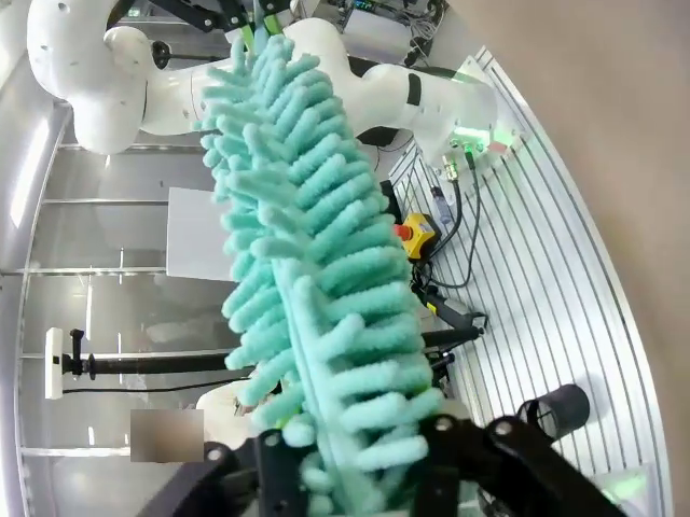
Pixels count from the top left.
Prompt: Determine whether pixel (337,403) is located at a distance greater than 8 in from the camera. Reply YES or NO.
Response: NO

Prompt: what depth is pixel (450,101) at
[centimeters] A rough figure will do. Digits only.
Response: 51

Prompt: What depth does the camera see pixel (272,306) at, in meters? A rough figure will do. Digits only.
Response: 0.13

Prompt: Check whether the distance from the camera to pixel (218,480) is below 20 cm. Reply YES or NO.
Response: YES

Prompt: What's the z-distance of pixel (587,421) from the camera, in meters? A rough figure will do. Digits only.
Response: 0.36

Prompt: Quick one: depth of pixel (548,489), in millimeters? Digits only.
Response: 71

